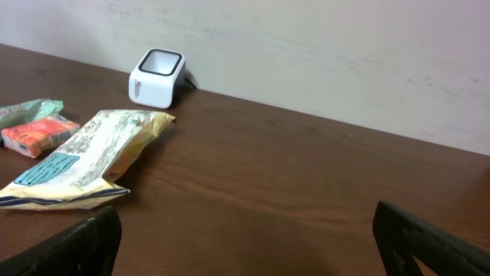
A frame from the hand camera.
Input: The packet at [66, 183] would end up on which side, left or right, if the picture were turned through 180°?
Output: Right.
Input: To get the packet at [66, 183] more centred, should the arm rotate the camera a bit left?
Output: Yes.
